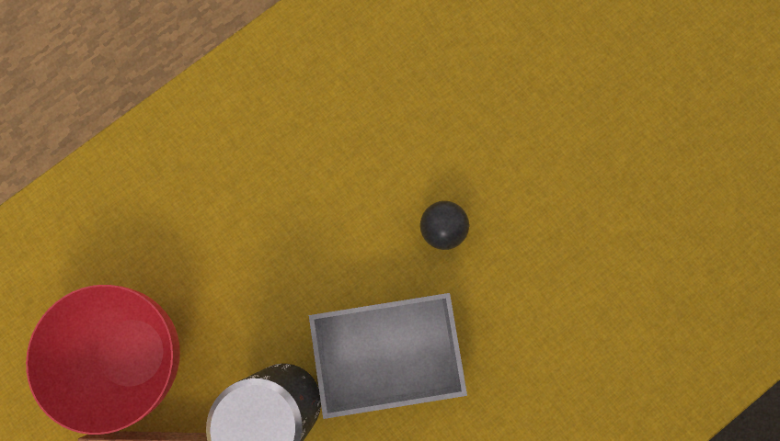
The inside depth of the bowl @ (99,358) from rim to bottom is 2.3 inches.
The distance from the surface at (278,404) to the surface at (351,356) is 5.0 inches.
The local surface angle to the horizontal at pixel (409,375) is 0 degrees.
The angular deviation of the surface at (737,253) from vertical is 90 degrees.
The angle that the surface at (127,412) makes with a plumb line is 29 degrees.
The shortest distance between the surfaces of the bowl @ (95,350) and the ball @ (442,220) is 8.6 inches.
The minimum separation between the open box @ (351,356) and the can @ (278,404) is 0.2 inches.
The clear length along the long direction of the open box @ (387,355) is 4.3 inches.
